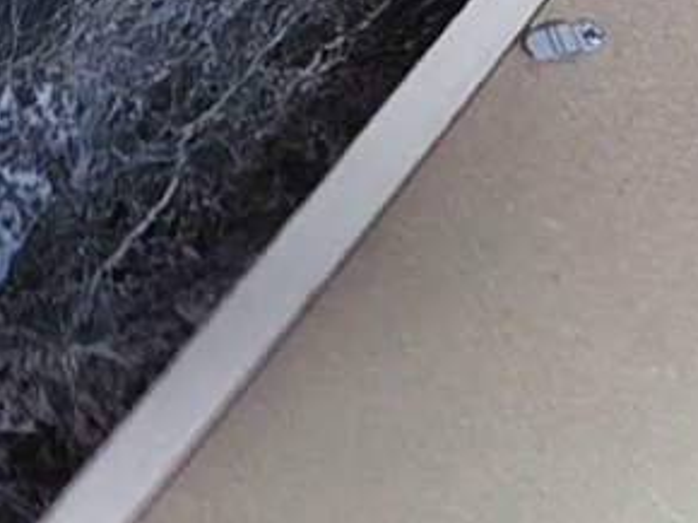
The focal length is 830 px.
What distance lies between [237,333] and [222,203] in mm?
36

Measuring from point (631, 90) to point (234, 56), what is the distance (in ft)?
0.343

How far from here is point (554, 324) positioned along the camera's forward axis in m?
0.197

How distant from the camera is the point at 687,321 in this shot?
0.202m

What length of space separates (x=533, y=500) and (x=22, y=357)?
0.418ft

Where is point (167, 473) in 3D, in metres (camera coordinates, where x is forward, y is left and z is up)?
(0.180, 0.041, -0.048)

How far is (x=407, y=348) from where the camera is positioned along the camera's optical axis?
19.2 cm

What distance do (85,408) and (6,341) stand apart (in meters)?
0.025

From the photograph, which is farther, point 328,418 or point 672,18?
point 672,18

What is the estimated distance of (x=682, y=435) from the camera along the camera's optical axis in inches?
7.82

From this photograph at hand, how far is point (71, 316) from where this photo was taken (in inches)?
7.62

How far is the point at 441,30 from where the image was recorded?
0.693 ft

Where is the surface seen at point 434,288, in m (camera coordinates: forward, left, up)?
(0.194, -0.020, -0.006)

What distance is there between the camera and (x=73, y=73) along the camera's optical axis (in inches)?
7.80

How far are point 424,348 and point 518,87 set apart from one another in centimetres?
6.9

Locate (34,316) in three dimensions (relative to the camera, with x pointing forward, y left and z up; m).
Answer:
(0.192, 0.076, -0.015)

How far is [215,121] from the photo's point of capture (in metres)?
0.202

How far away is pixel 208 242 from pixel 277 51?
5.2 cm

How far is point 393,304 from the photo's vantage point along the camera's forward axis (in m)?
0.192

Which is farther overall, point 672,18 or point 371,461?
point 672,18

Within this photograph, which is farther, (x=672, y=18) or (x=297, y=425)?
(x=672, y=18)
